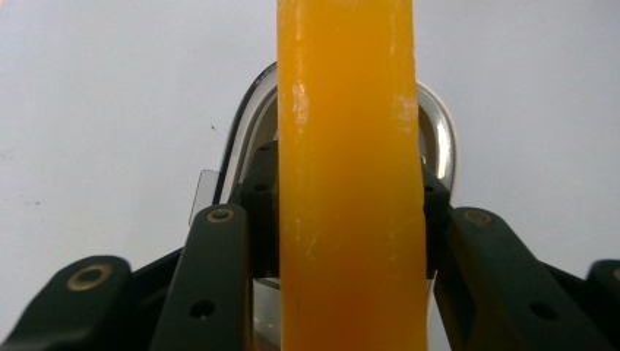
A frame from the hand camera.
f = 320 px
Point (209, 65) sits seventeen centimetres from the camera.
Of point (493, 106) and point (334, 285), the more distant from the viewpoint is point (493, 106).
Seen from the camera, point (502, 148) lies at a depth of seventeen centimetres.
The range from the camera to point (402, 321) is seven centimetres.
